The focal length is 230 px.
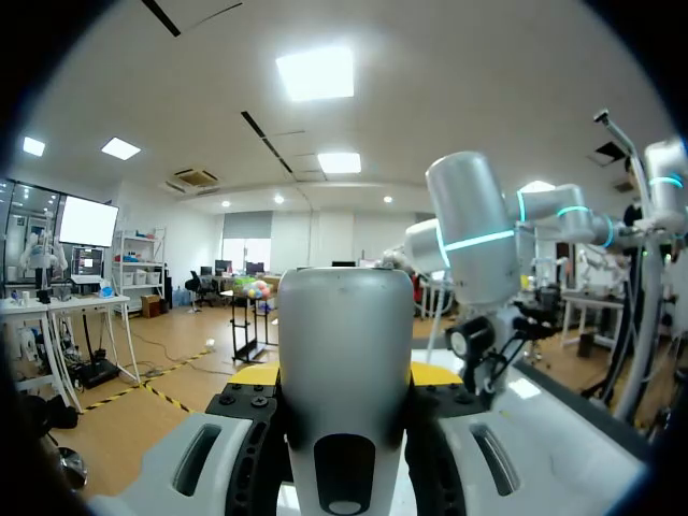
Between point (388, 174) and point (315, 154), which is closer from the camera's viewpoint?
point (315, 154)

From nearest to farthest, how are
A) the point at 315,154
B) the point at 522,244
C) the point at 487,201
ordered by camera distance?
the point at 487,201
the point at 315,154
the point at 522,244

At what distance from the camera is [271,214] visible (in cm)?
512.2

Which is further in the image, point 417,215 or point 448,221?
point 417,215

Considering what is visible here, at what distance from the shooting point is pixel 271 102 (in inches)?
68.20

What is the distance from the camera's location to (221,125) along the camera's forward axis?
76.47 inches

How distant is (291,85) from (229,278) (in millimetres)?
4451

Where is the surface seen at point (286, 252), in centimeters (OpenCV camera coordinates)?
(-143.2, -31.5, 506.3)

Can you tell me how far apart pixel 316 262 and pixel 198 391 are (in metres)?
3.872

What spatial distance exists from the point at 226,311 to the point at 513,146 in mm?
5958

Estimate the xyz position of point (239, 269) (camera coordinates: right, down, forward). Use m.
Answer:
(-2.678, 0.083, 5.097)

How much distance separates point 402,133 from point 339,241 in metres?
2.968

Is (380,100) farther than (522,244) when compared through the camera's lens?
No

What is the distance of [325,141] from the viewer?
261.1cm

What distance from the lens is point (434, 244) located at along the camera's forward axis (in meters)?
0.362

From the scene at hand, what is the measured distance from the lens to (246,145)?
2.518m

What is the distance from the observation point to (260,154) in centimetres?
283.5

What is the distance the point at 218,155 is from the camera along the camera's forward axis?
8.669 feet

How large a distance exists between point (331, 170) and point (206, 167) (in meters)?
2.095

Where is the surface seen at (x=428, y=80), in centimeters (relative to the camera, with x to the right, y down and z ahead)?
(68.6, -161.4, 139.6)

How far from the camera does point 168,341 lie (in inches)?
84.29

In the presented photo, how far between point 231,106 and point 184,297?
4.508 metres

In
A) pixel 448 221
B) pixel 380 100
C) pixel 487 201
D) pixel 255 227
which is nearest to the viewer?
pixel 487 201
